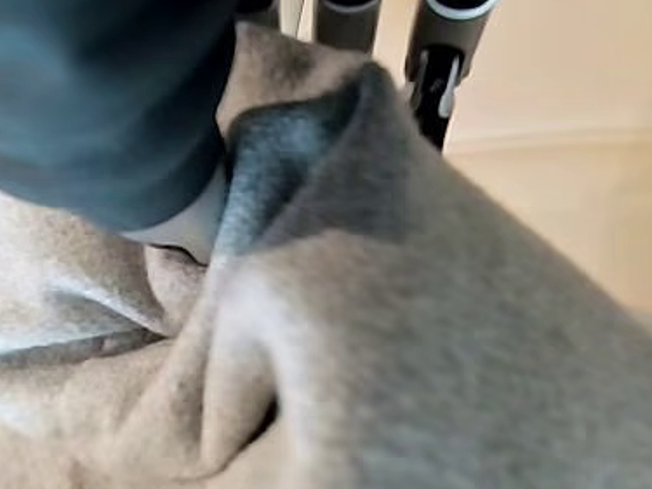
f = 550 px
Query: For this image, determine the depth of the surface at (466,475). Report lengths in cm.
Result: 7.9 centimetres
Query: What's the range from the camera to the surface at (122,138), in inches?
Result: 2.4 inches
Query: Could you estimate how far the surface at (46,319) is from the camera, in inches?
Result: 3.7 inches
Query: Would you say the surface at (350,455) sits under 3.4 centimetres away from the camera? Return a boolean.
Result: false
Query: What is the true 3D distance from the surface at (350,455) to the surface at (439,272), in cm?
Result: 2.9 centimetres
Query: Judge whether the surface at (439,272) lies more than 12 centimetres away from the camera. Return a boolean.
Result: false
